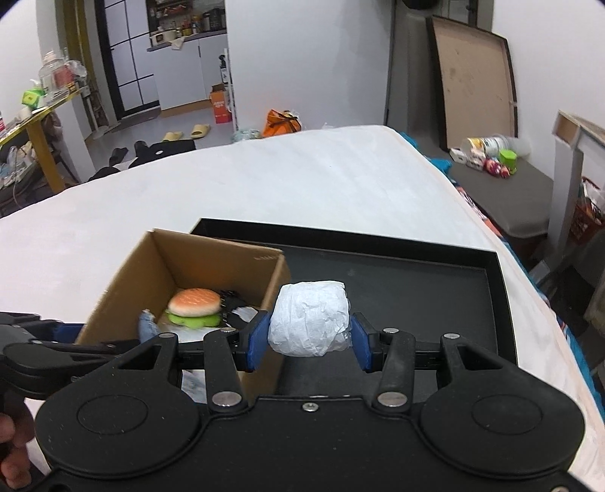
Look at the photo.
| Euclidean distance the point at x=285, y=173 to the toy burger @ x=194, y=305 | 32.6 cm |
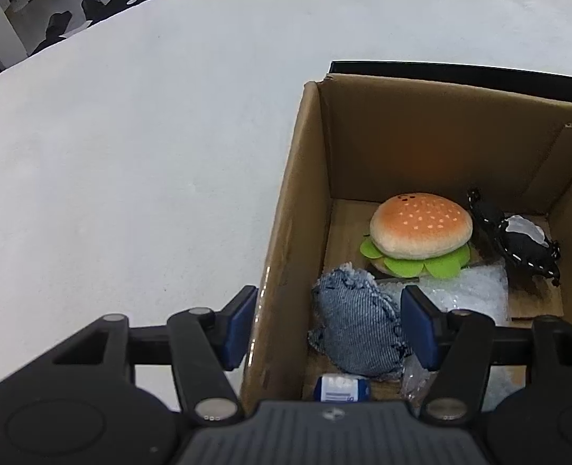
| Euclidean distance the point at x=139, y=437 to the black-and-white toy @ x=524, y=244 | 17.4 cm |
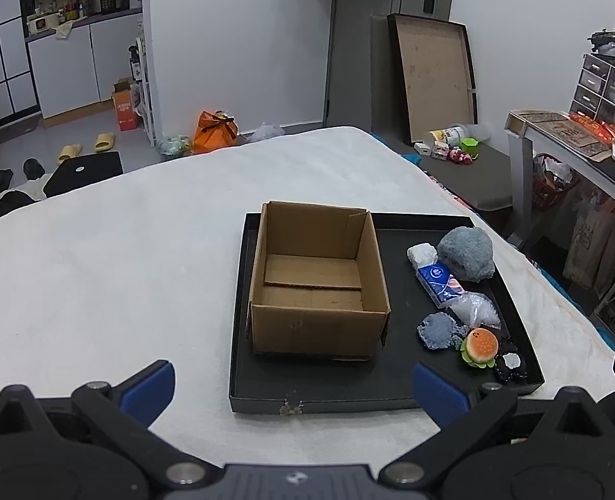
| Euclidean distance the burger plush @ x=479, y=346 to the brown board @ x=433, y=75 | 90.0 cm |
